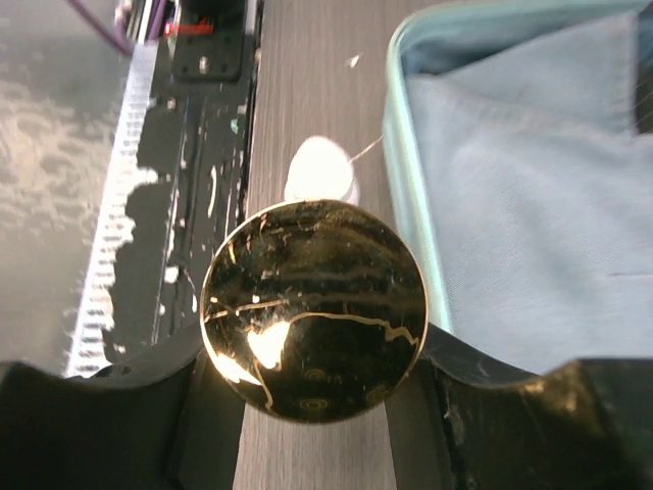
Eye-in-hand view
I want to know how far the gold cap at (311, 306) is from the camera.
Looks like 8.3 cm.
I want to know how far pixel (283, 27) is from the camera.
Looks like 43.6 cm.
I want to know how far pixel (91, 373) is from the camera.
Looks like 31.1 cm.
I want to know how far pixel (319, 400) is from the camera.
Looks like 7.8 cm.
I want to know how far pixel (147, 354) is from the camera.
Looks like 8.4 cm.
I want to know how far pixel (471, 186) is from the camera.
Looks like 26.8 cm.
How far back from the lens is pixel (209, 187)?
The depth is 36.9 cm.
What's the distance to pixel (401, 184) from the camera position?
Pixel (401, 184) sits about 26.3 cm away.
